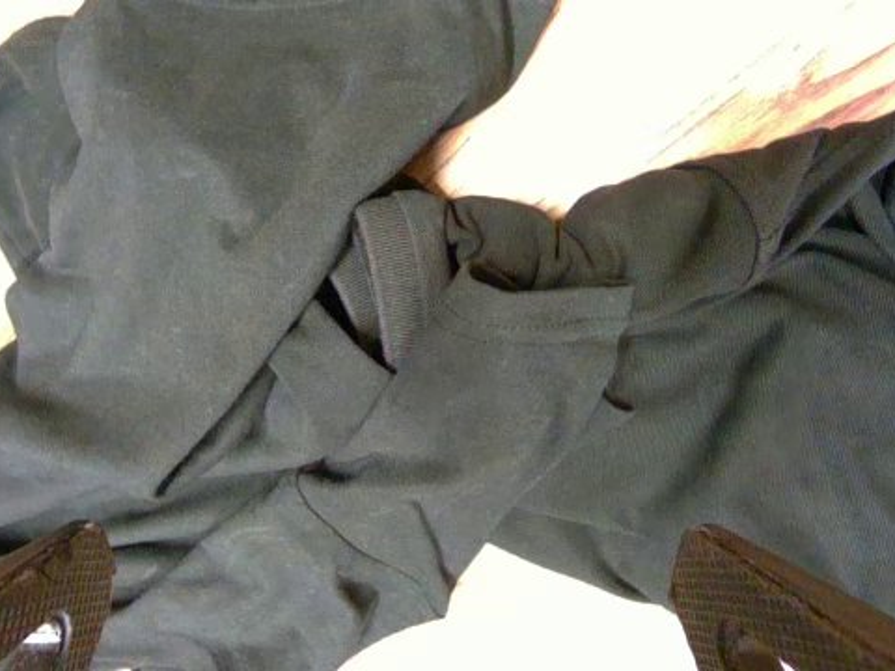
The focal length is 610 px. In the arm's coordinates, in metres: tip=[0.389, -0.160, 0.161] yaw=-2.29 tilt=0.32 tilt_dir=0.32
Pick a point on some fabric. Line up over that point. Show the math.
Fabric: at (345, 375)
Going straight down, the gripper lands at: (484, 358)
Error right in the image: about -0.047 m
Error up in the image: about -0.010 m
Image right, in the arm's axes = (cos(yaw), sin(yaw)) = (cos(-2.29), sin(-2.29)) = (-0.659, -0.752)
Image up, in the arm's axes = (-sin(yaw), cos(yaw)) = (0.752, -0.659)
Move = error right * image right + error up * image up = -0.047 * (-0.659, -0.752) + (-0.010) * (0.752, -0.659) = (0.023, 0.042) m
Goal = tip + move = (0.389, -0.160) + (0.023, 0.042) = (0.412, -0.118) m
Distance to move = sqrt(0.023^2 + 0.042^2) = 0.048 m
Already lined up (within 0.02 m)? 0.048 >= 0.02, so no
